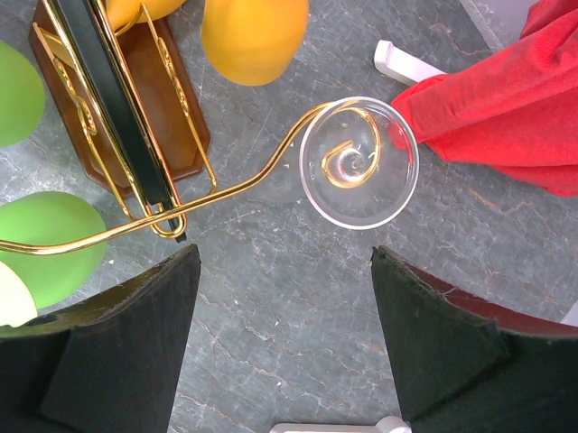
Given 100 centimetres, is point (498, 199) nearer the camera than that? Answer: yes
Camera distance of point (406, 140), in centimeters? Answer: 19.4 centimetres or so.
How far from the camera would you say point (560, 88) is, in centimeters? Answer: It's about 27.5 centimetres away.
